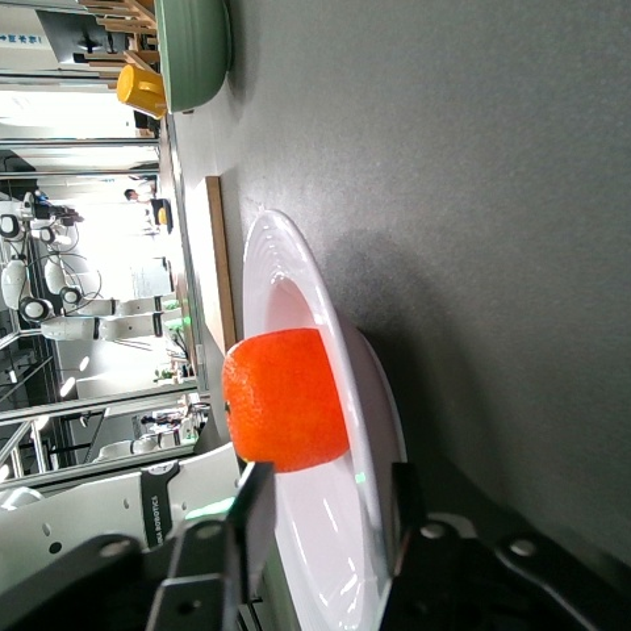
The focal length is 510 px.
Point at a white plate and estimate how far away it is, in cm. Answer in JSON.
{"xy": [333, 531], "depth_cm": 26.0}
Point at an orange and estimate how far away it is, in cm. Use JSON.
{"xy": [280, 395], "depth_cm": 21.2}
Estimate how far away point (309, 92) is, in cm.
26.0
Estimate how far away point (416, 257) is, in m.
0.174
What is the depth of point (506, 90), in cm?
12.1
